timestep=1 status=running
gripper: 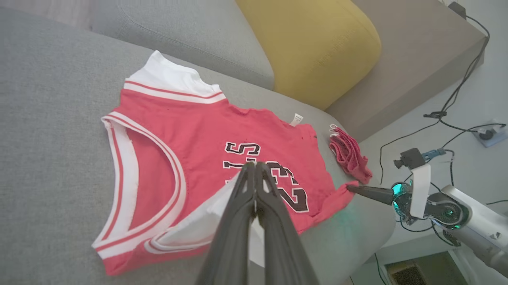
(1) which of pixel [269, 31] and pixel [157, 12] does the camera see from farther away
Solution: pixel [269, 31]
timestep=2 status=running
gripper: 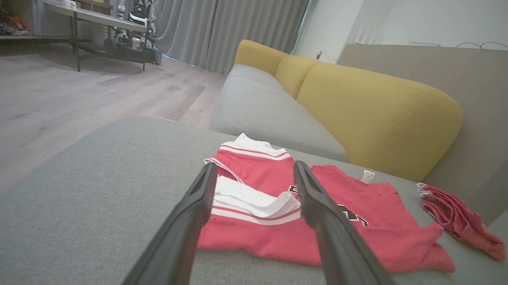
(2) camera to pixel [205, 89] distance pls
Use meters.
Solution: 2.252
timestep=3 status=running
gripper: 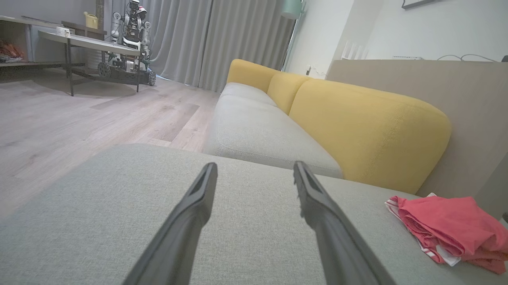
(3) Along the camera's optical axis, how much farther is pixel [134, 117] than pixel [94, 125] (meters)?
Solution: 0.277
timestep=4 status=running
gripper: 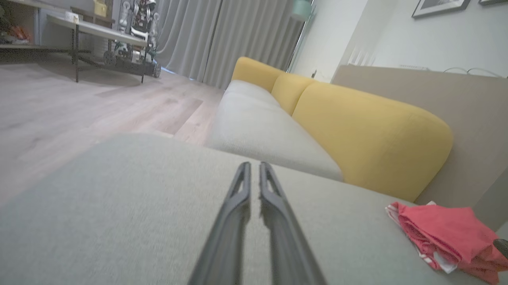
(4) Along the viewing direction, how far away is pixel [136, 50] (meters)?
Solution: 2.470
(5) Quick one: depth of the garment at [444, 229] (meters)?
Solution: 0.379
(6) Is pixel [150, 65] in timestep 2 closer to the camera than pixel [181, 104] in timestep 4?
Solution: no
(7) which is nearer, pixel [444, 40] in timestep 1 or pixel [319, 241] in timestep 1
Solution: pixel [319, 241] in timestep 1
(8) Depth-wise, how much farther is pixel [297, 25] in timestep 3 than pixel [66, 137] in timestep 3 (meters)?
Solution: 2.209
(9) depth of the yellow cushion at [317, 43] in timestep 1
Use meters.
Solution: 0.730
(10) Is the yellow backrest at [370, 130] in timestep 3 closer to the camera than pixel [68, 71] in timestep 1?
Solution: no
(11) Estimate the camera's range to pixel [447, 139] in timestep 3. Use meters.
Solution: 0.696
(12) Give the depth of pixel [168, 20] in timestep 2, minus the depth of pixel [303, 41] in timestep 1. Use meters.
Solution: 2.446
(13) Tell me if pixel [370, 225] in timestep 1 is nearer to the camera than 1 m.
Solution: yes
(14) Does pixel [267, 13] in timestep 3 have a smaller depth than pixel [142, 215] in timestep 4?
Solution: no
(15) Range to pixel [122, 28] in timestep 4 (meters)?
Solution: 2.330
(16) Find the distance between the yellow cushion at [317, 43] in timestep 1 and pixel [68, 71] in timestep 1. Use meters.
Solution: 0.744
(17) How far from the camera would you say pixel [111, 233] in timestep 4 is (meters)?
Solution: 0.229
